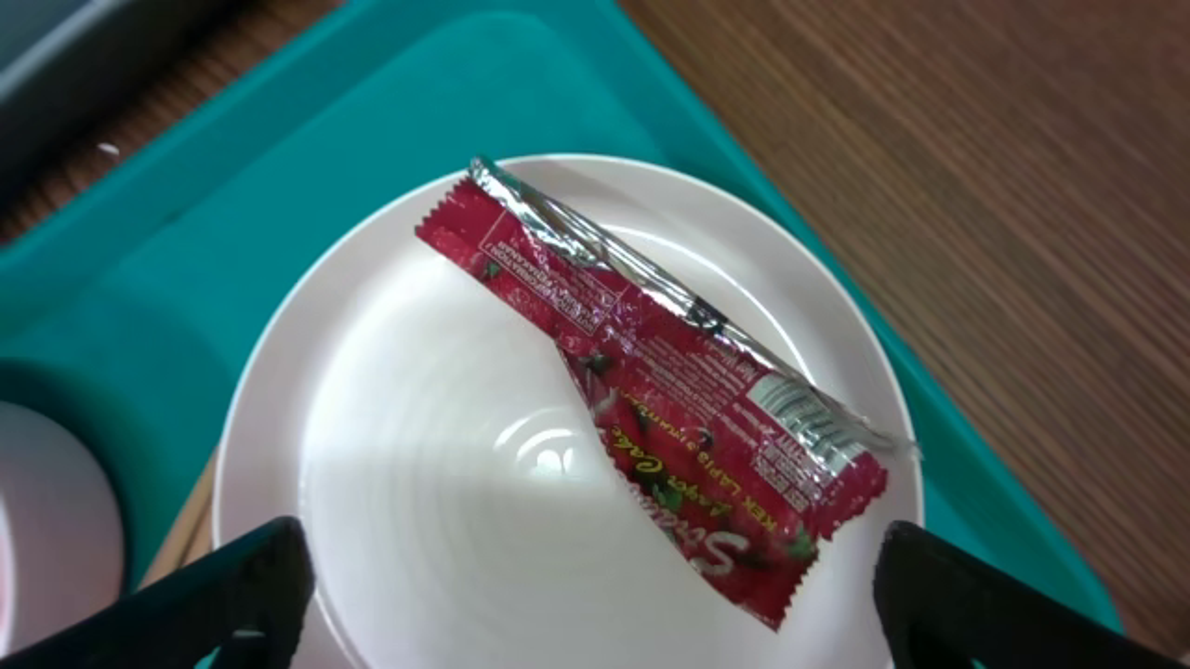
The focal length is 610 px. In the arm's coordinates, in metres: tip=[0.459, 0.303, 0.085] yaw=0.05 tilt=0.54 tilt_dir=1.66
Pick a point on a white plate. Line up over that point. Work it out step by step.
White plate: pixel (411, 437)
Where the gripper would land: (596, 483)
Offset right in the image: about -0.055 m
Offset up in the image: about 0.014 m
Image right, in the arm's axes = (cos(yaw), sin(yaw)) = (cos(0.05), sin(0.05)) = (0.999, 0.050)
Image up, in the arm's axes = (-sin(yaw), cos(yaw)) = (-0.050, 0.999)
Move = offset right * image right + offset up * image up = -0.055 * (0.999, 0.050) + 0.014 * (-0.050, 0.999) = (-0.056, 0.011) m
Target = tip + move = (0.459, 0.303) + (-0.056, 0.011) = (0.403, 0.314) m
Distance to move = sqrt((-0.056)^2 + 0.011^2) = 0.057 m
Lined up before moving (within 0.02 m)? 0.057 >= 0.02, so no
